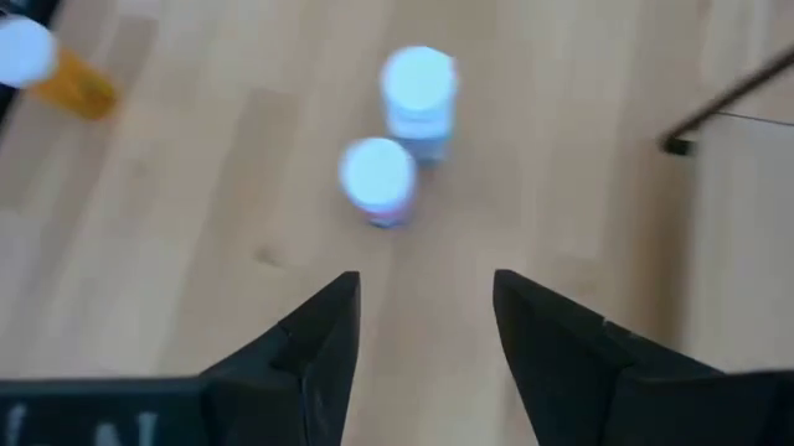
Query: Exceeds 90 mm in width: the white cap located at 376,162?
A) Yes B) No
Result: B) No
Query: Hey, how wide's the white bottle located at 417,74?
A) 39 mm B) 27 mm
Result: A) 39 mm
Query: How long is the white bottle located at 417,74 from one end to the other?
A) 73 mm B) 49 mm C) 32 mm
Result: A) 73 mm
